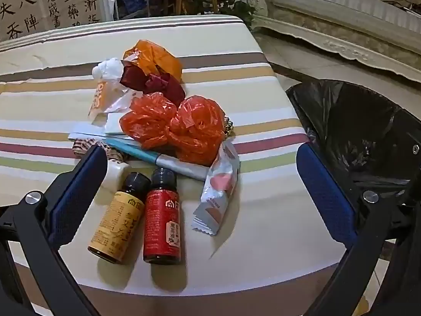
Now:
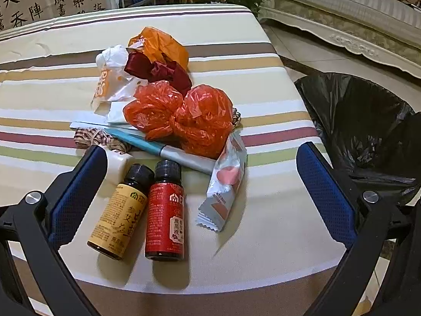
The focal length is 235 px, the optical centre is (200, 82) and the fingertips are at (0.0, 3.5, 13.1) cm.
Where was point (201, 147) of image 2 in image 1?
[195, 155]
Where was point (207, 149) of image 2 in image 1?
[200, 157]
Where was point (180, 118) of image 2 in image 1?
[174, 127]
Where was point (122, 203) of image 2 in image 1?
[121, 209]
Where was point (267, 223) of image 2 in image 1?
[262, 226]
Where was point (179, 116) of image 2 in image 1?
[173, 126]
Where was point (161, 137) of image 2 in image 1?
[157, 146]
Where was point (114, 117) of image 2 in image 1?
[111, 128]
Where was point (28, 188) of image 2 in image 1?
[28, 189]
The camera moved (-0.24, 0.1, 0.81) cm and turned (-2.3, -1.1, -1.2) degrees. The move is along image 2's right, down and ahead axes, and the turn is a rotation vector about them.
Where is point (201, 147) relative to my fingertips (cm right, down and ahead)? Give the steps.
Same point in image 1: (195, 155)
Lens distortion: small
Corrected for the turn = (195, 155) rotated by (2.3, 1.1, 1.2) degrees = (198, 145)
Disparity in x = 198 - 201 = -3 px, too small to triangulate
Estimated depth ≈ 16.1 cm
Right of the camera ≈ 0.1 cm
Down from the camera ≈ 4.6 cm
Offset = (right, down, depth) - fingertips = (0.1, 4.6, 16.1) - (0.0, 3.5, 13.1) = (0.1, 1.1, 3.0) cm
Would closing now pinch that exact spot? no
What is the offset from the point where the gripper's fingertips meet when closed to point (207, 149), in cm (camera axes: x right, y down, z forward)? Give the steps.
Same point in image 1: (200, 157)
Lens distortion: small
Corrected for the turn = (200, 157) rotated by (2.3, 1.1, 1.2) degrees = (203, 147)
Disparity in x = 203 - 207 = -4 px, too small to triangulate
Estimated depth ≈ 16.1 cm
Right of the camera ≈ 0.5 cm
Down from the camera ≈ 4.8 cm
Offset = (right, down, depth) - fingertips = (0.5, 4.8, 16.1) - (0.0, 3.5, 13.1) = (0.5, 1.3, 3.0) cm
Would closing now pinch that exact spot? no
